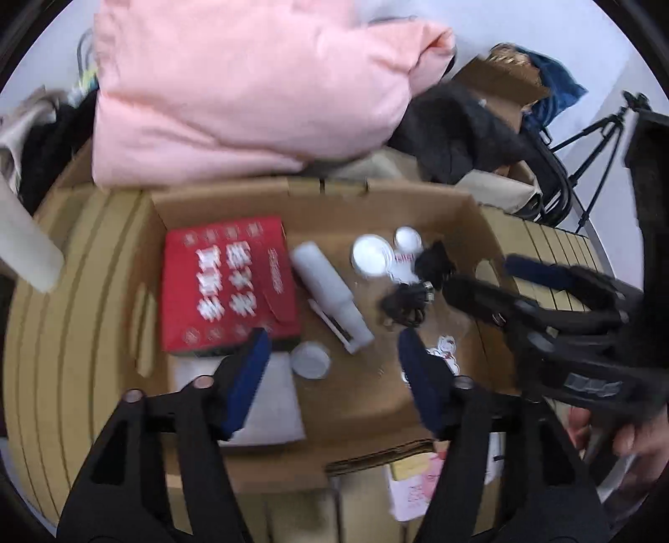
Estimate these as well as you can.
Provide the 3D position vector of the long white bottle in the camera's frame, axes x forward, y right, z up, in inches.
(8.1, -0.1, -0.8)
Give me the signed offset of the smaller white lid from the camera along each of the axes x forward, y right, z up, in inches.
(7.9, -0.7, -3.0)
